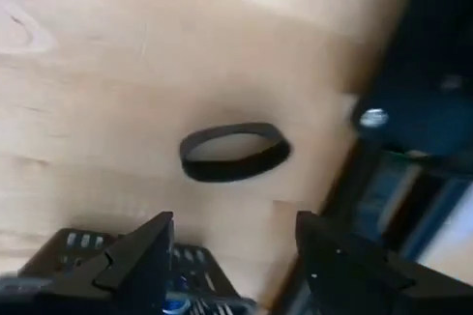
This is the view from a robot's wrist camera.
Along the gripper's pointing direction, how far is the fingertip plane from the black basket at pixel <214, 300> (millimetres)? Approx. 17 mm.
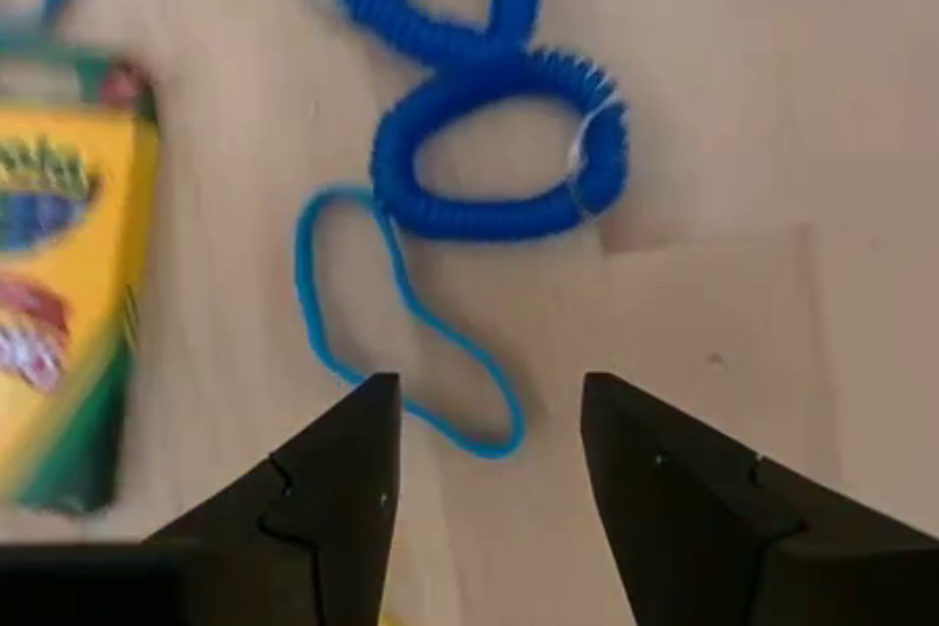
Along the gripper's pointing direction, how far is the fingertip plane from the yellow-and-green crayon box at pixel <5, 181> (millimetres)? Approx. 63 mm.
